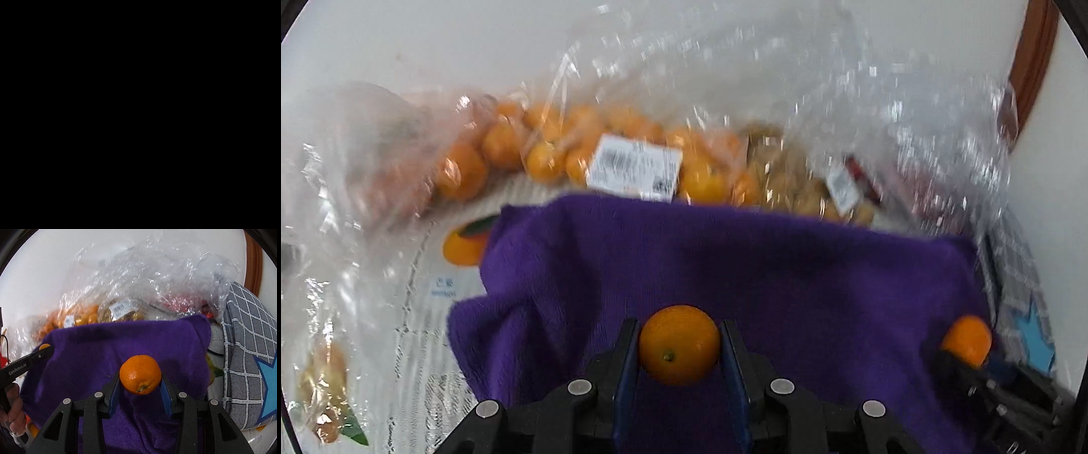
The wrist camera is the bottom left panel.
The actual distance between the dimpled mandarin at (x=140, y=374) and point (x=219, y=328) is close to 8 in.
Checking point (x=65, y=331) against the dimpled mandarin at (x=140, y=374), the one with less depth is the dimpled mandarin at (x=140, y=374).
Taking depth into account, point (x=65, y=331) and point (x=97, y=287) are 6 in apart.
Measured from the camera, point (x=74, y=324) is 9 in away.
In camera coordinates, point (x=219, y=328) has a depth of 7 in.
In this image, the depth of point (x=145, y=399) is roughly 5 in.
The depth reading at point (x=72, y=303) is 10 in.
